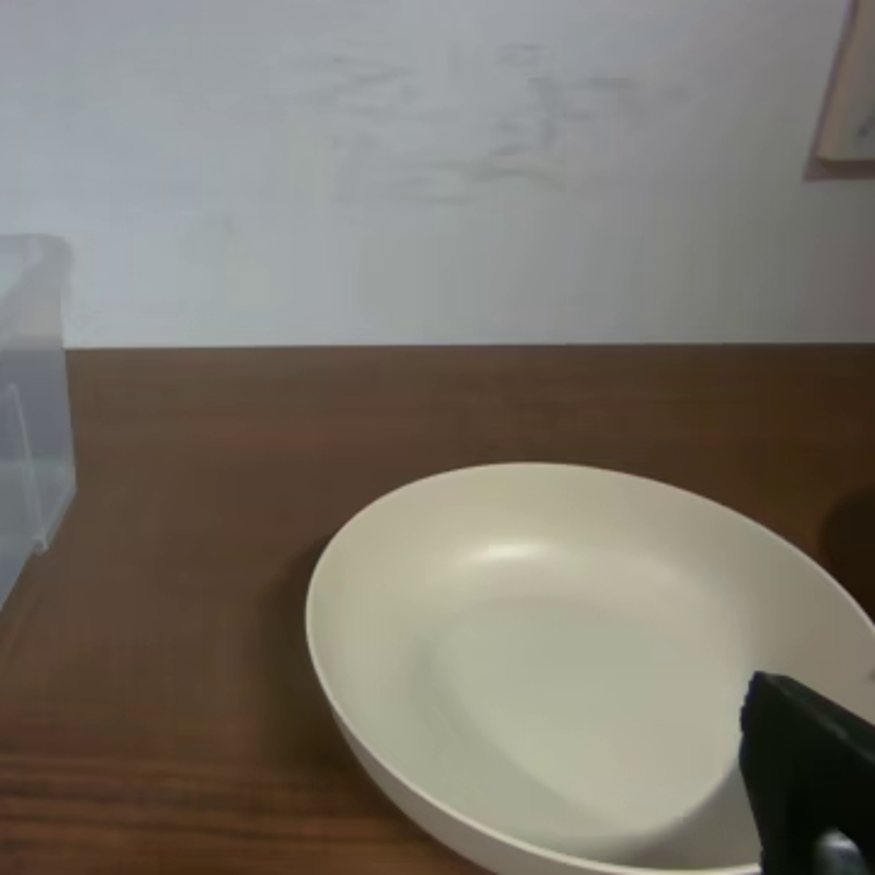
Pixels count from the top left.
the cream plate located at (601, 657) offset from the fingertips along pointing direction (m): 0.19
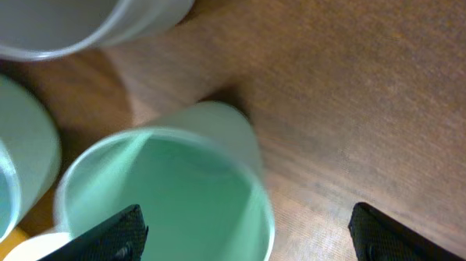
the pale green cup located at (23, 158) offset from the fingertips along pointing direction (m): 0.05
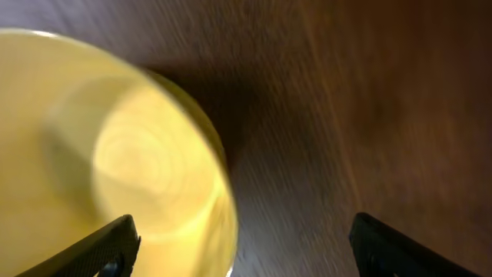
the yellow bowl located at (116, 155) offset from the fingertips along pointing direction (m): 0.04
